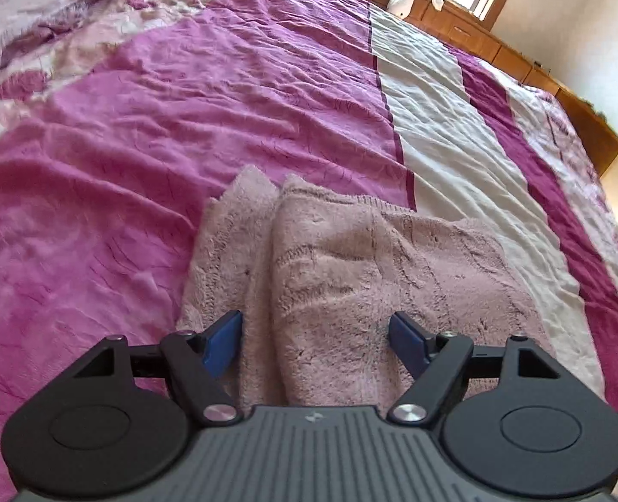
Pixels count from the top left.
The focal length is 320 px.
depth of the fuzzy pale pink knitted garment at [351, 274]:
165 millimeters
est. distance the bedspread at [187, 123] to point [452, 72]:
785 millimeters
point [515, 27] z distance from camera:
1770 millimeters
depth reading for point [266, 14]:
620 millimeters
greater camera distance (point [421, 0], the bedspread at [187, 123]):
Point [421, 0]
